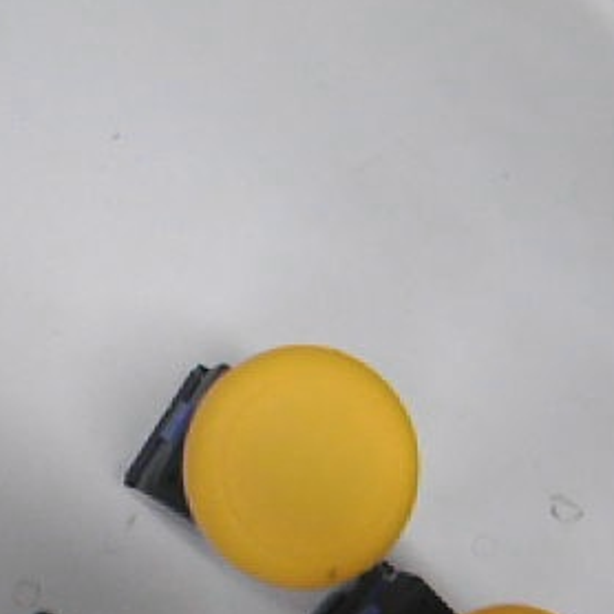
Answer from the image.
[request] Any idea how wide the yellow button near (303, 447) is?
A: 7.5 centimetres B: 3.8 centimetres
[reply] B: 3.8 centimetres
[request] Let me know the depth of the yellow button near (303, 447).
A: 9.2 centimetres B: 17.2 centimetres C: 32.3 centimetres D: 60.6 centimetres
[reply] B: 17.2 centimetres
